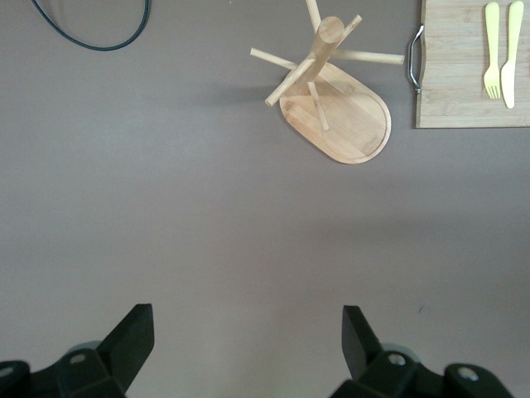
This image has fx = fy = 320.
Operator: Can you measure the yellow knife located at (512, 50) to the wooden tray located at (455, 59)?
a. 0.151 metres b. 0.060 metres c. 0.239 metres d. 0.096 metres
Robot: d
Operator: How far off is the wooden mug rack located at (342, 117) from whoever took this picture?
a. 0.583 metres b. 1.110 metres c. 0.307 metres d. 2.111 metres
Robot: a
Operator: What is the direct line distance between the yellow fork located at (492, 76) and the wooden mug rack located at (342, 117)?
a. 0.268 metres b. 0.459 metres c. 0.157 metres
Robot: a
